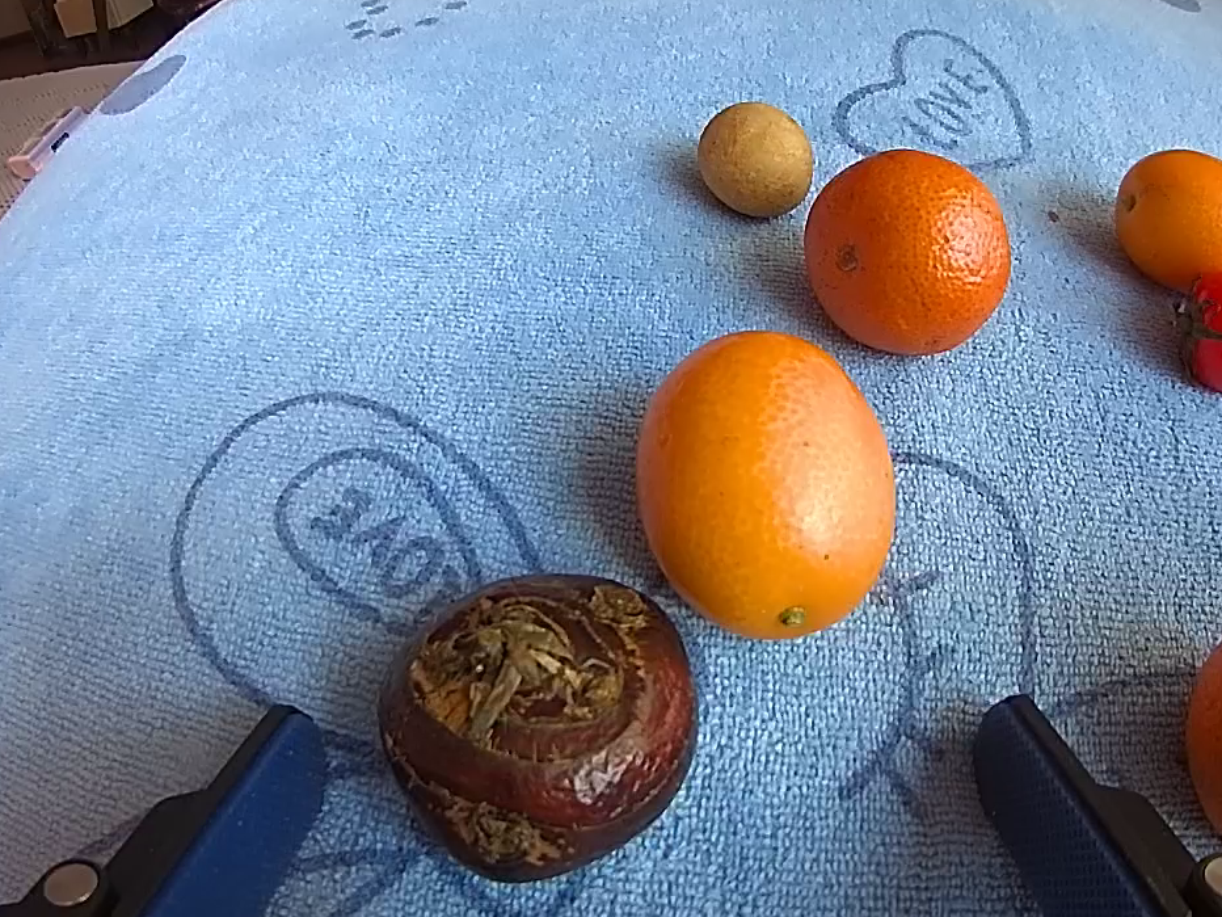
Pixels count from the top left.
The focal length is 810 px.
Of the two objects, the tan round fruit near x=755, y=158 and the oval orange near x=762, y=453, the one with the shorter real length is the tan round fruit.
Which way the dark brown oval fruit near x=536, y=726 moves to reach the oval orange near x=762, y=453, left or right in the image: right.
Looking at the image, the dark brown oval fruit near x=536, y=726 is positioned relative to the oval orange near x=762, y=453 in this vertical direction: down.
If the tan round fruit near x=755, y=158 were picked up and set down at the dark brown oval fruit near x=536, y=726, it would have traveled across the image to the left.
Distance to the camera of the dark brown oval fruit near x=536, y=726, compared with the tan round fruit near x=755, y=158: closer.
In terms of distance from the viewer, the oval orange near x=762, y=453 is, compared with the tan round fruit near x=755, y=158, closer.
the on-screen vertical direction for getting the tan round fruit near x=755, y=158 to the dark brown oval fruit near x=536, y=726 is down
